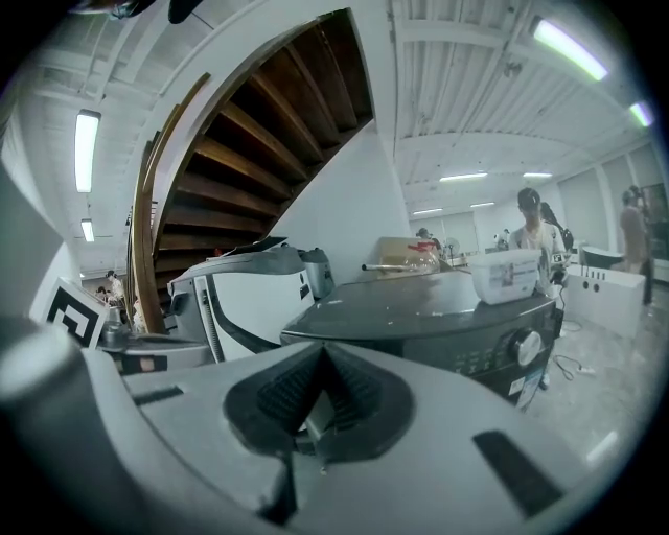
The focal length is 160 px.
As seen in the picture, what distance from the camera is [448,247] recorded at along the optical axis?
177.90 inches

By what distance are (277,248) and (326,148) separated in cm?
145.9

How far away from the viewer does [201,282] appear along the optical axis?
524 mm

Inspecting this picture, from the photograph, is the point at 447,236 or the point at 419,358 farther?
the point at 447,236

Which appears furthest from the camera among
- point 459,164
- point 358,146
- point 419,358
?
point 459,164

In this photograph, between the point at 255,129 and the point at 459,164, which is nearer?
the point at 255,129

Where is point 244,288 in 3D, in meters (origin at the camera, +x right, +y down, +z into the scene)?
(-0.286, 0.077, 0.518)

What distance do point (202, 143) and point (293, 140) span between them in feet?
2.43

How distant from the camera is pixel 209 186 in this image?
954 mm

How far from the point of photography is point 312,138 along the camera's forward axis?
48.85 inches

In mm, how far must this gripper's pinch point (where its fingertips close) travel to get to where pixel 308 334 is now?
206

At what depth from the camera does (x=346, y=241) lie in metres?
1.66

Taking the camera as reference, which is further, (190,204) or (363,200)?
(363,200)

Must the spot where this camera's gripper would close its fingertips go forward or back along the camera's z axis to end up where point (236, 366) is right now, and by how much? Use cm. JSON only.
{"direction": "back", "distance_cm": 4.2}

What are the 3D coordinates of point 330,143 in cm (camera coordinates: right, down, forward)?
(5.7, -130.7, 142.3)

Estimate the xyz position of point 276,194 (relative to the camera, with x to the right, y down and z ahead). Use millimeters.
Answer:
(-501, -740, 1498)

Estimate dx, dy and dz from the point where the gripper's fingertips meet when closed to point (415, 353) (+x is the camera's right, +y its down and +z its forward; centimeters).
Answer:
(15.0, 8.5, 10.7)

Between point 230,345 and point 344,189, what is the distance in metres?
1.67

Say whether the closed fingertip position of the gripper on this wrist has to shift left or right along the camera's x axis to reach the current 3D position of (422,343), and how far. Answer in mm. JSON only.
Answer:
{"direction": "right", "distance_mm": 159}

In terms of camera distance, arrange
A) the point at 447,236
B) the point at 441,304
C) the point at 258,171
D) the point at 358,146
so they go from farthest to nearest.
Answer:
the point at 447,236
the point at 358,146
the point at 258,171
the point at 441,304

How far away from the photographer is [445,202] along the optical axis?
392.8cm

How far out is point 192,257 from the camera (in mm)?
1329

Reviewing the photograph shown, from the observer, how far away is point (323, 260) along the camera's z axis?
1.35m

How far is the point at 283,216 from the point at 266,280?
1374mm

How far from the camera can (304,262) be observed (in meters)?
1.19

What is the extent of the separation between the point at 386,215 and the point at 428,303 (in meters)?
1.46

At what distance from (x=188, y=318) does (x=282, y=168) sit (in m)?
1.38
